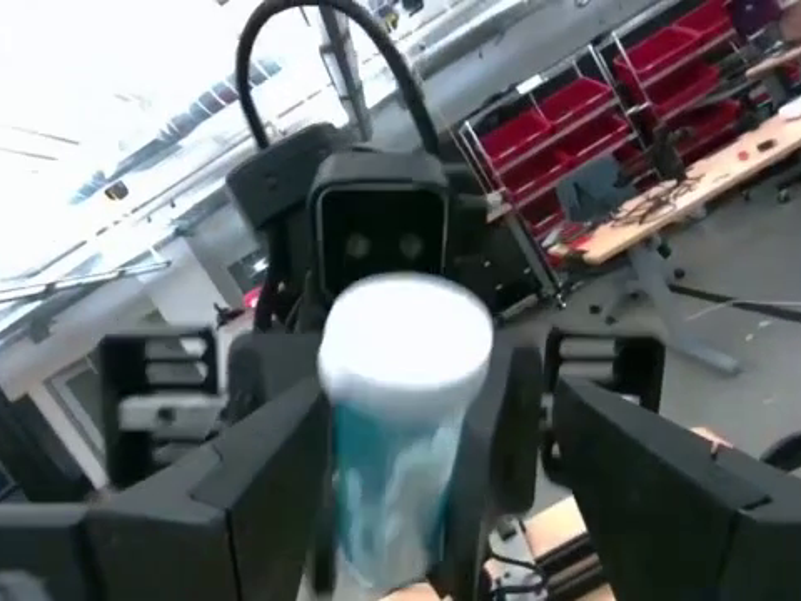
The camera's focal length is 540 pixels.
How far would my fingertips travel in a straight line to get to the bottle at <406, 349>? I estimate 31 millimetres.
